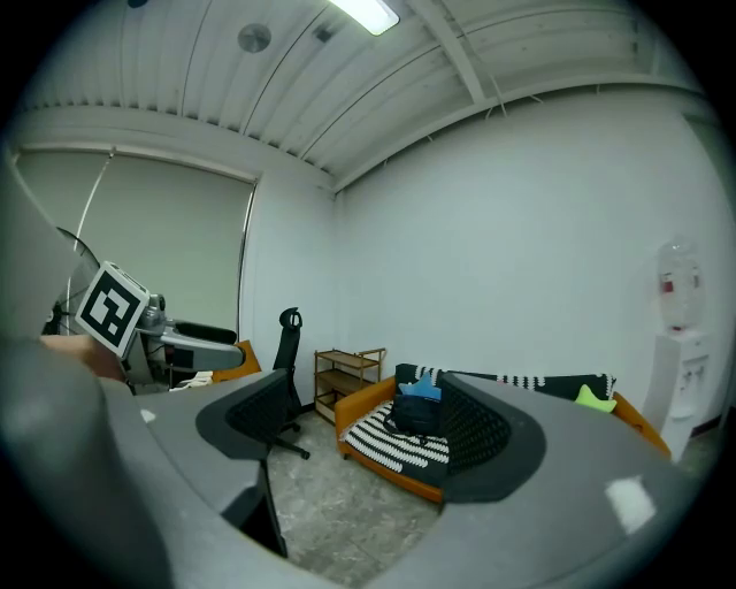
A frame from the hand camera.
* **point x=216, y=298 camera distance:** 1.30 m.
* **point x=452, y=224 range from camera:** 1.18 m.
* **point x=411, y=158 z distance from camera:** 1.45 m.
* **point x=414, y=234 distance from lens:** 1.40 m.
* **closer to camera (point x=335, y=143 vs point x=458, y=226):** Point x=458, y=226.
